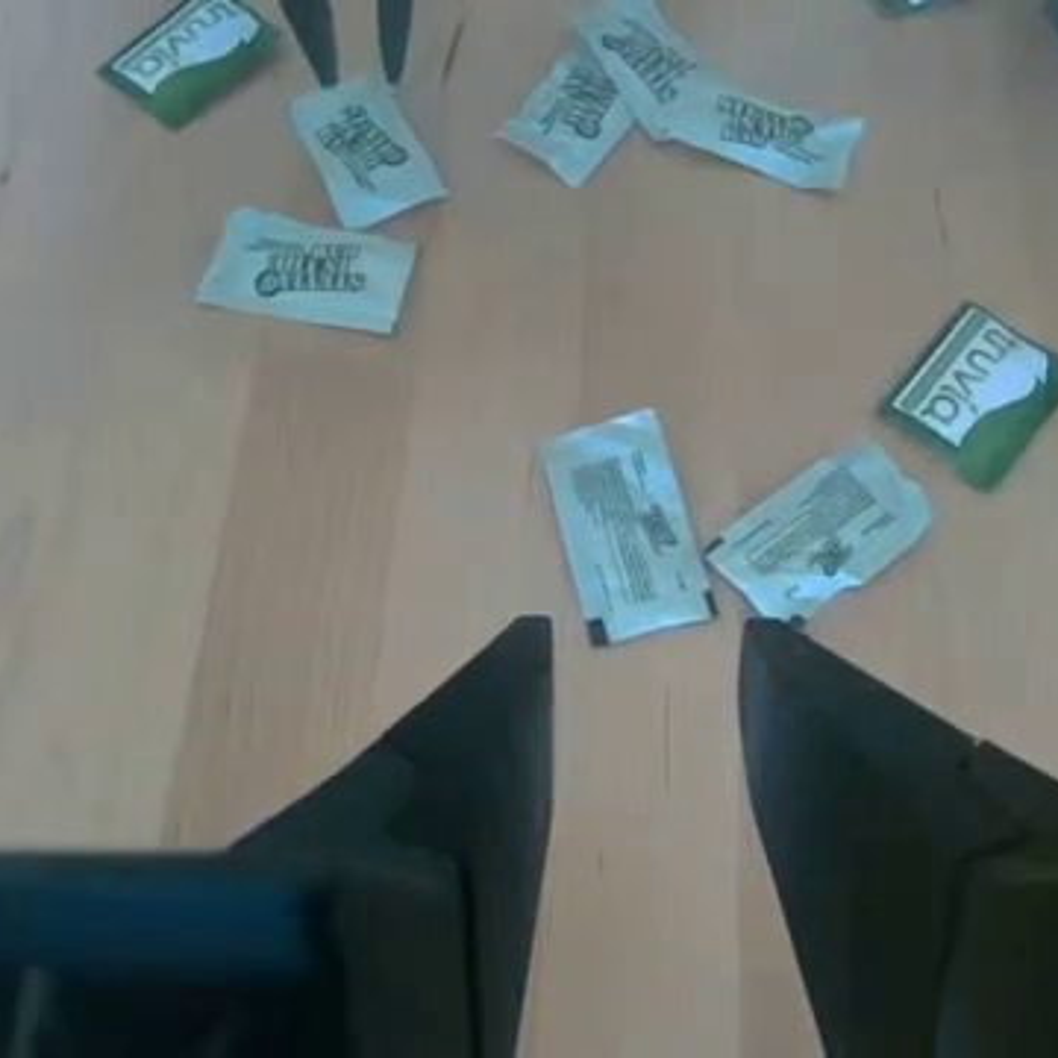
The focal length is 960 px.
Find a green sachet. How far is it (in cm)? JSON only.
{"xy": [977, 398], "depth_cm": 28.0}
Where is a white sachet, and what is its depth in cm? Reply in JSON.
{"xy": [304, 274], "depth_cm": 29.3}
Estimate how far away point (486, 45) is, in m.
0.331
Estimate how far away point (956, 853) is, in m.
0.060
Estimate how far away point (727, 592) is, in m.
0.258
